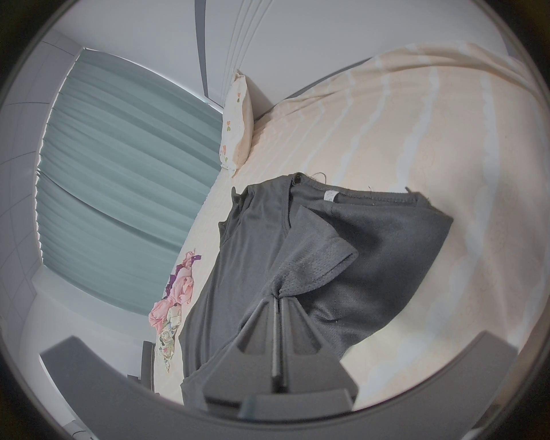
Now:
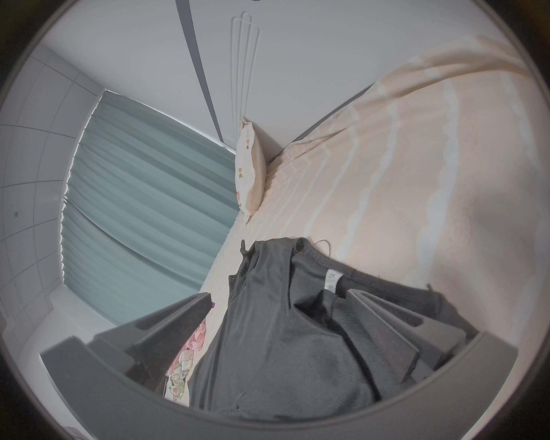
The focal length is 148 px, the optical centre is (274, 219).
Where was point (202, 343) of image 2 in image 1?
[191, 295]
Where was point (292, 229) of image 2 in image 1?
[287, 170]
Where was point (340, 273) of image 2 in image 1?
[337, 191]
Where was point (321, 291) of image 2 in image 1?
[320, 207]
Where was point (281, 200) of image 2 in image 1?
[272, 151]
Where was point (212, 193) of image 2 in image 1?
[193, 152]
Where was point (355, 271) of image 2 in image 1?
[349, 190]
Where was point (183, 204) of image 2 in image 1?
[161, 164]
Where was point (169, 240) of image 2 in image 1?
[147, 202]
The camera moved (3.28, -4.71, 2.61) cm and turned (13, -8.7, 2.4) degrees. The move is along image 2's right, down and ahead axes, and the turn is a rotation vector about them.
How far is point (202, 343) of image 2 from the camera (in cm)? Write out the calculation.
In image 1: (191, 295)
Lens distortion: too large to triangulate
Estimated depth: about 38.9 cm
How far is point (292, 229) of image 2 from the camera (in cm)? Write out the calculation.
In image 1: (287, 170)
Lens distortion: small
Without the rotation = (287, 170) rotated by (-13, 8.7, -2.4) degrees = (308, 204)
Shift in y = 204 - 229 = -25 px
Pixels from centre = 204 - 219 = -15 px
Depth = (focal length * move down - pixels from centre * move ahead) / shift = (148 * (-4.71) - (-15) * 2.61) / (-25) = (-697.08 - (-39.15)) / (-25) = -657.93 / (-25) = 26.3 cm
